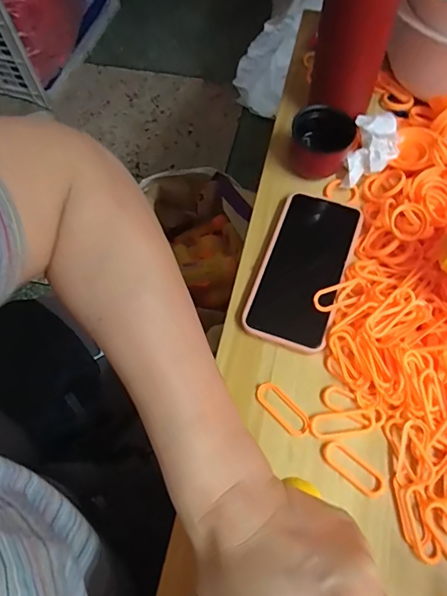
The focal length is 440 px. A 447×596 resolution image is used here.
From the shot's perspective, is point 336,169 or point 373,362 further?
point 336,169

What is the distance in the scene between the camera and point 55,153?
248 millimetres

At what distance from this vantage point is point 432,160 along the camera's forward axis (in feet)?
1.508

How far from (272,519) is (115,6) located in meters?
2.028

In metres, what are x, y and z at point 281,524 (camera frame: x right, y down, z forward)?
(0.029, 0.112, 0.216)

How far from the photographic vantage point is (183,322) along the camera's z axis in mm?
248

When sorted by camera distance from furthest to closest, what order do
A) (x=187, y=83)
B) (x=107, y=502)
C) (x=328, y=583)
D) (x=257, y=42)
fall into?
1. (x=187, y=83)
2. (x=257, y=42)
3. (x=107, y=502)
4. (x=328, y=583)

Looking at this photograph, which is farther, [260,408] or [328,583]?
[260,408]

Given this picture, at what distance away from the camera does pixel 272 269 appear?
72.6 centimetres

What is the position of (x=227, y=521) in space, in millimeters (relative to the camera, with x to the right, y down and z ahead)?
(2, 110, 215)

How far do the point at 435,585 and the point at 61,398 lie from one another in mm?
497

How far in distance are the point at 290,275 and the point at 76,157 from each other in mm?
520

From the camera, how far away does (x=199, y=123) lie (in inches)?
58.08

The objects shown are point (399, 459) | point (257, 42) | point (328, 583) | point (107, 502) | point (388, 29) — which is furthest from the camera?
point (257, 42)

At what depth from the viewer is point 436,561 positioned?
1.058 ft

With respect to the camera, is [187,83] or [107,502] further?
[187,83]

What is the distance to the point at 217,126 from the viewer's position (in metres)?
1.460

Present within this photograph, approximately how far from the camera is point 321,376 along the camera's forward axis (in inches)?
15.22

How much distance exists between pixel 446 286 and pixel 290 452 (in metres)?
0.208

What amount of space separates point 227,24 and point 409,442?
5.842ft

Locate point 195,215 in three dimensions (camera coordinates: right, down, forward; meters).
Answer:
(-0.066, -0.197, 1.041)

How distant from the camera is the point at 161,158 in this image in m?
1.446

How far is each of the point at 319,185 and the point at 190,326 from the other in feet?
0.942
